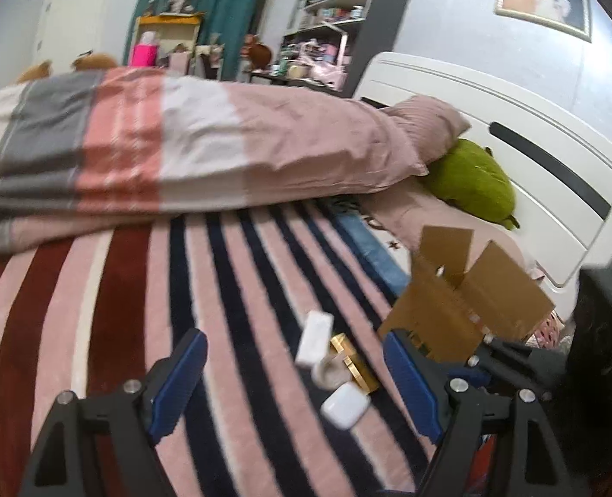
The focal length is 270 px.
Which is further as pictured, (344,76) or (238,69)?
(238,69)

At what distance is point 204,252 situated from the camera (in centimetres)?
40.8

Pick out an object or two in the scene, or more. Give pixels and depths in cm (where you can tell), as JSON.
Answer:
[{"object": "open cardboard box", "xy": [465, 305]}, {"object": "striped blanket", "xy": [228, 270], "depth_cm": 39.1}, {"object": "rounded white earbud-style case", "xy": [345, 405], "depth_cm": 25.0}, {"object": "long white rectangular case", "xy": [314, 339], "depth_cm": 31.5}]

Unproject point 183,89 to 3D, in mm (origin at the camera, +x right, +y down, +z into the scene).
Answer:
(-267, -359, 464)

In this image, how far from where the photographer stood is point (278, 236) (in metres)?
0.502

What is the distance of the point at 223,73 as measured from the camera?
6.968 ft

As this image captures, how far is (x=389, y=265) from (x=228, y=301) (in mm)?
331

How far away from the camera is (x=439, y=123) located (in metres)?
0.598

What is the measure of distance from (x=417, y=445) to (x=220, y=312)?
0.302 metres

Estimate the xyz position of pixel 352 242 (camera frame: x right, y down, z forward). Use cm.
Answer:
(9.8, -1.4, 55.6)

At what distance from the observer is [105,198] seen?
1.134 feet

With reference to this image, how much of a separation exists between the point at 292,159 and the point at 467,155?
546mm

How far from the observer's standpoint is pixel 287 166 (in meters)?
0.502

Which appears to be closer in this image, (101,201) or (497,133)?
(101,201)

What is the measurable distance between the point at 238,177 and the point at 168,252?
185mm

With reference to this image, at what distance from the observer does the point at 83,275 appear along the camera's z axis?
0.280 m

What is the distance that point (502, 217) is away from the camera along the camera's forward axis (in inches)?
24.63

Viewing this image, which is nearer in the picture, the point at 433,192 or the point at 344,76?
the point at 433,192
